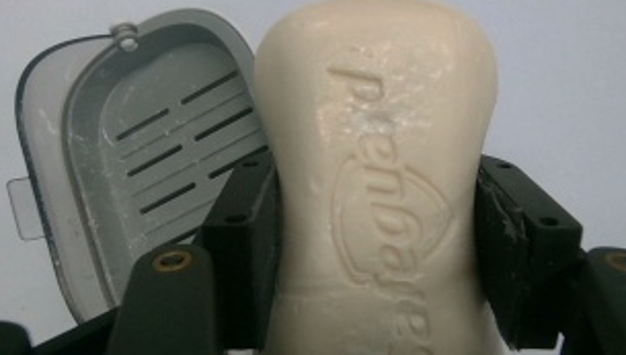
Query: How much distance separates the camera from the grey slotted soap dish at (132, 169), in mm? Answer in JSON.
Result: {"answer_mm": 173}
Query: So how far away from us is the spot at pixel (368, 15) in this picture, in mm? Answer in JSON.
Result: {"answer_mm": 85}
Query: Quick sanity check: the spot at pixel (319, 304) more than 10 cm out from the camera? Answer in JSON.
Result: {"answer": false}
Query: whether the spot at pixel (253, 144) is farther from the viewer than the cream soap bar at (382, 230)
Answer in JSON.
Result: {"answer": true}
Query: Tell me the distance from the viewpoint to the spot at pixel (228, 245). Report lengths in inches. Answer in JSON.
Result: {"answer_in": 3.0}
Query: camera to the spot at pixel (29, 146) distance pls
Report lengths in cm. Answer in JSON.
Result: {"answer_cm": 16.3}
